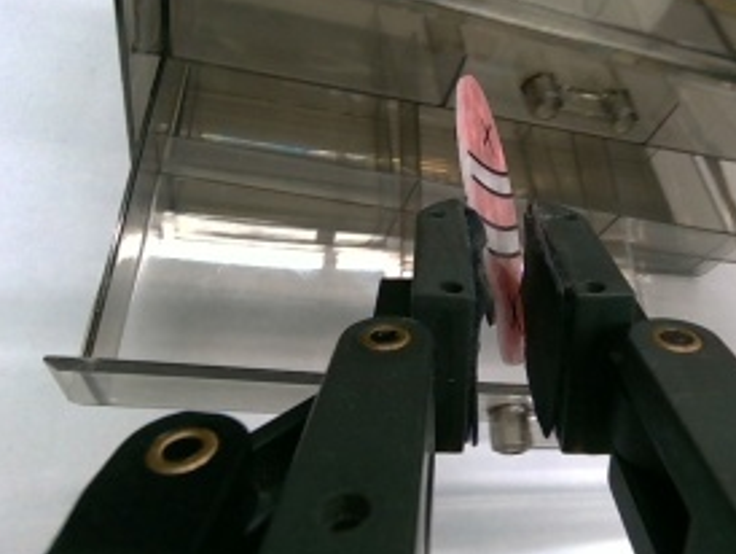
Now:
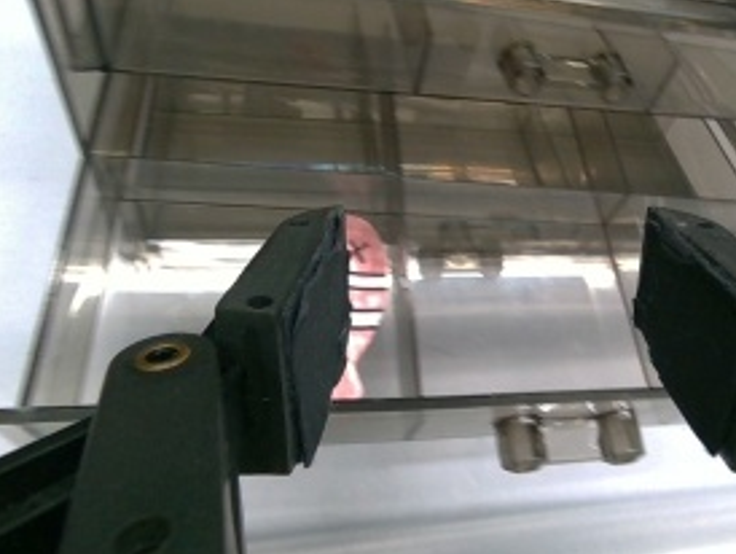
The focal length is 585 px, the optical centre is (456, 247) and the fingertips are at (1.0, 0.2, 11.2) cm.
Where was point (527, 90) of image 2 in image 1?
[545, 116]
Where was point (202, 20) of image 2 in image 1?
[259, 21]
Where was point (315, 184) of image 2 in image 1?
[343, 177]
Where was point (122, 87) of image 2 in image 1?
[171, 69]
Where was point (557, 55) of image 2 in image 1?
[575, 87]
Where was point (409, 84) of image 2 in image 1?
[437, 97]
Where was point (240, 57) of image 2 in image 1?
[284, 56]
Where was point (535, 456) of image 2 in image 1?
[522, 441]
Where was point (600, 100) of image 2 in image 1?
[606, 130]
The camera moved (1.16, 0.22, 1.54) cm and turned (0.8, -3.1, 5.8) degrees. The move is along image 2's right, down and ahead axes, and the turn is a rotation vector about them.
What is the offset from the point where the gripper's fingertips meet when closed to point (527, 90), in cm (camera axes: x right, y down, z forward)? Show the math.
In image 1: (545, 116)
Lens distortion: small
Corrected for the turn = (545, 116) rotated by (-0.8, 3.1, -5.8) degrees = (564, 113)
Disparity in x = 564 - 527 = 37 px
Pixels from centre = 564 - 456 = 108 px
Depth = (focal length * move right - pixels from centre * move ahead) / disparity = (585 * 1.16 - 108 * 1.54) / 37 = (678.6 - 166.32) / 37 = 512.28 / 37 = 13.8 cm
Right of the camera = (x - centre x) * depth / focal length = (527 - 456) * 13.8 / 585 = 1.7 cm
Down from the camera = (y - centre y) * depth / focal length = (90 - 247) * 13.8 / 585 = -3.7 cm
From the fingertips = (right, down, depth) - fingertips = (1.7, -3.7, 13.8) - (1.0, 0.2, 11.2) = (0.7, -3.9, 2.6) cm
Between the fingers? no
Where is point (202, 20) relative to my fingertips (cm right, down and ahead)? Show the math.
In image 1: (259, 21)
Lens distortion: small
Corrected for the turn = (259, 21) rotated by (-0.8, 3.1, -5.8) degrees = (274, 53)
Disparity in x = 274 - 202 = 72 px
Pixels from centre = 274 - 456 = -182 px
Depth = (focal length * move right - pixels from centre * move ahead) / disparity = (585 * 1.16 - (-182) * 1.54) / 72 = (678.6 - (-280.28)) / 72 = 958.88 / 72 = 13.3 cm
Right of the camera = (x - centre x) * depth / focal length = (202 - 456) * 13.3 / 585 = -5.8 cm
Down from the camera = (y - centre y) * depth / focal length = (20 - 247) * 13.3 / 585 = -5.2 cm
From the fingertips = (right, down, depth) - fingertips = (-5.8, -5.2, 13.3) - (1.0, 0.2, 11.2) = (-6.8, -5.4, 2.1) cm
Between the fingers? no
